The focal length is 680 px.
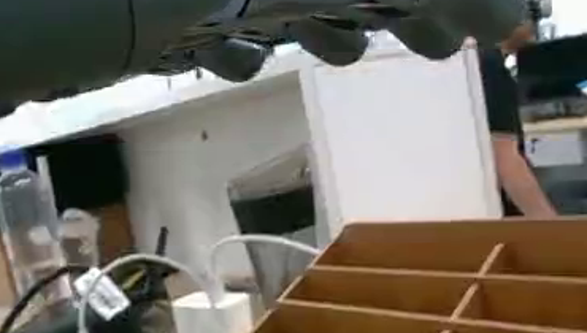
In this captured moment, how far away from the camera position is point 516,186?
5.860 ft

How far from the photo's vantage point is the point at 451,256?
0.30 meters

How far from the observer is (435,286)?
278 millimetres

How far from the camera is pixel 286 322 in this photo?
0.31 metres

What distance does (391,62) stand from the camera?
0.52 m

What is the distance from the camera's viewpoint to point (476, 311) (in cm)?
26.2

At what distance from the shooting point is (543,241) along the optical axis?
0.875ft
